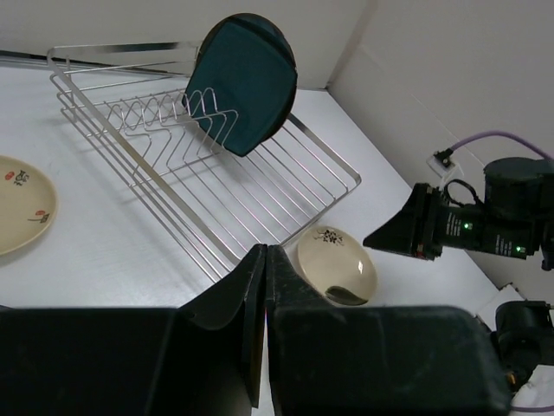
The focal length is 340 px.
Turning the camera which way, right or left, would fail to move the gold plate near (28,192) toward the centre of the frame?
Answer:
Right.
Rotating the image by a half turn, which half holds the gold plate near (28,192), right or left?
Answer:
Right.
